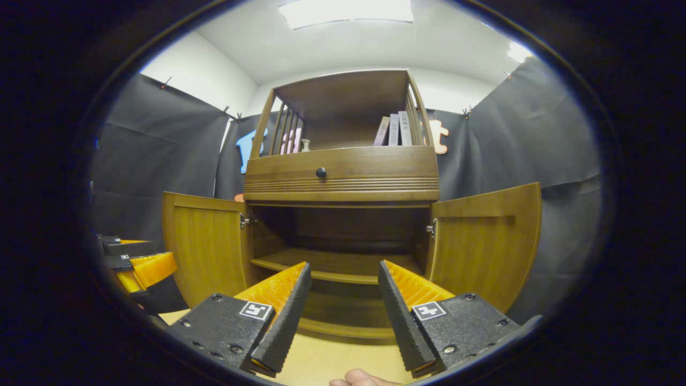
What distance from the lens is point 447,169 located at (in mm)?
944

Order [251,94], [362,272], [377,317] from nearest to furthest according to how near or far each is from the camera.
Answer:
[362,272], [377,317], [251,94]

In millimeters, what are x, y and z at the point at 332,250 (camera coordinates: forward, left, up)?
(714, 51, -265)

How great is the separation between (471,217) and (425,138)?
0.312 metres

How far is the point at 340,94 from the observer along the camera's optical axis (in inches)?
26.88

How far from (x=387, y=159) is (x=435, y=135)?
87.7cm

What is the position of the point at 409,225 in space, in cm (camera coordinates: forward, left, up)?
(69.4, -28.0, -13.9)

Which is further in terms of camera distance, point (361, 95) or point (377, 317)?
point (361, 95)

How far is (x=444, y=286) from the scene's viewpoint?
26.0cm

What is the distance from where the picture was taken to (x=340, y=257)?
615 millimetres

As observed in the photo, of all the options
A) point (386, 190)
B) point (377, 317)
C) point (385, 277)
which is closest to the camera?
point (385, 277)

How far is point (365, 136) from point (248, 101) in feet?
5.934

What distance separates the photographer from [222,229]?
36.8 cm

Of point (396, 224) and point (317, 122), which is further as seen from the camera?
point (317, 122)

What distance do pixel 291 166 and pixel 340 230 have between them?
0.416 meters

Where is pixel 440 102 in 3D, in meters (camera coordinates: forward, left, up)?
(1.212, -0.924, 1.029)

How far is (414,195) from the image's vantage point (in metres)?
0.361

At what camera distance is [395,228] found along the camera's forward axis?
0.703 metres

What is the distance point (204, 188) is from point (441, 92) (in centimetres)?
233.9

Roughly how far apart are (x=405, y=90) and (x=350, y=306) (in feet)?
3.754

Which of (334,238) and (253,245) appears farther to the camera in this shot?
(334,238)

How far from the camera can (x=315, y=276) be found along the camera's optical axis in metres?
0.420

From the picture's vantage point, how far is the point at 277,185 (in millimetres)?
446
